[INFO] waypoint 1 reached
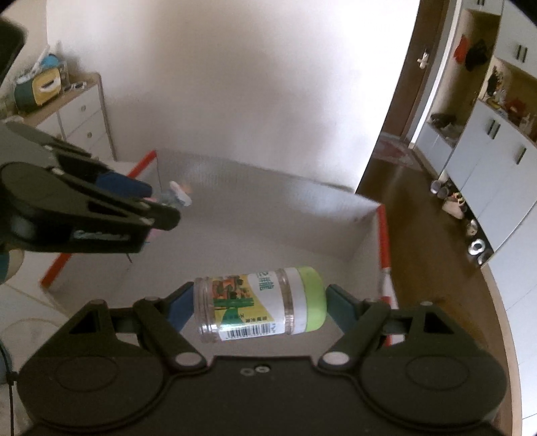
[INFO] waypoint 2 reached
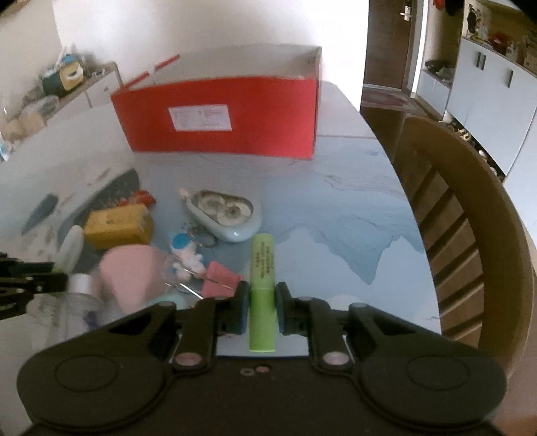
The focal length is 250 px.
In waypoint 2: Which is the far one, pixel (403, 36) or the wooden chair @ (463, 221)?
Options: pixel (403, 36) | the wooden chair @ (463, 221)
pixel (403, 36)
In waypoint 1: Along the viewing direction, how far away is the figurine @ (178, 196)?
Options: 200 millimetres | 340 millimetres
200 millimetres
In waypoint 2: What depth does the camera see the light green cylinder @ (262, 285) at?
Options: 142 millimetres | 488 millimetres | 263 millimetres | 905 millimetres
142 millimetres
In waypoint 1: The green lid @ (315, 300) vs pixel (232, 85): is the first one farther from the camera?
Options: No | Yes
No
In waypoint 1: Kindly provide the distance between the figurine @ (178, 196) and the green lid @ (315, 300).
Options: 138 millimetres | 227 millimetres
138 millimetres
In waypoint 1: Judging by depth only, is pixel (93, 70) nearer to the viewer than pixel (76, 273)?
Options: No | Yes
No
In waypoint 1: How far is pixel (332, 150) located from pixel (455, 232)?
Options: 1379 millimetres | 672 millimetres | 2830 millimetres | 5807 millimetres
1379 millimetres
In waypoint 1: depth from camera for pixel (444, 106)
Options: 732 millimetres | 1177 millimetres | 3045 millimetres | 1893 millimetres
1893 millimetres
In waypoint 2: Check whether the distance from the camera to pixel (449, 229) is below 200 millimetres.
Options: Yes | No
No
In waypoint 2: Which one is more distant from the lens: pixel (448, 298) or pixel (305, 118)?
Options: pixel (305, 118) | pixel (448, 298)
pixel (448, 298)
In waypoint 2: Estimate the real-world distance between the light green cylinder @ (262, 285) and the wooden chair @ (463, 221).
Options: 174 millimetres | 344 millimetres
344 millimetres
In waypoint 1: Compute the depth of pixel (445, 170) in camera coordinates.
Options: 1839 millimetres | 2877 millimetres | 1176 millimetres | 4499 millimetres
1839 millimetres
